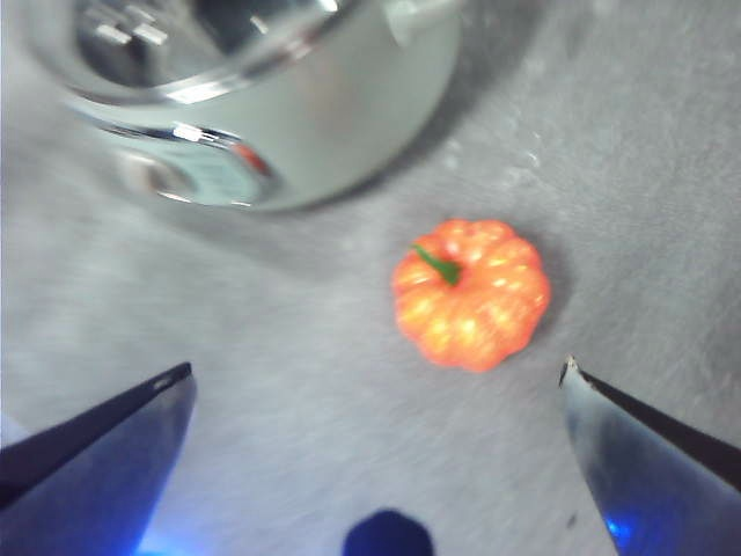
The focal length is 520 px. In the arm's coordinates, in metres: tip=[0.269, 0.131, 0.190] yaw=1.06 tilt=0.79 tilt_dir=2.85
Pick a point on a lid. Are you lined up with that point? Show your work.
Lid: pixel (117, 51)
Going straight down, the gripper lands at: (444, 442)
Error right in the image ≈ -0.194 m
Error up in the image ≈ 0.235 m
Image right, in the arm's axes = (cos(yaw), sin(yaw)) = (cos(1.06), sin(1.06)) = (0.489, 0.872)
Image up, in the arm's axes = (-sin(yaw), cos(yaw)) = (-0.872, 0.489)
Move = error right × image right + error up × image up = -0.194 × (0.489, 0.872) + 0.235 × (-0.872, 0.489) = (-0.300, -0.054) m
Goal = tip + move = (0.269, 0.131) + (-0.300, -0.054) = (-0.031, 0.077) m
Length of the move = √((-0.300)² + (-0.054)²) = 0.305 m
Lined up (within 0.02 m)? 0.305 ≥ 0.02, so no
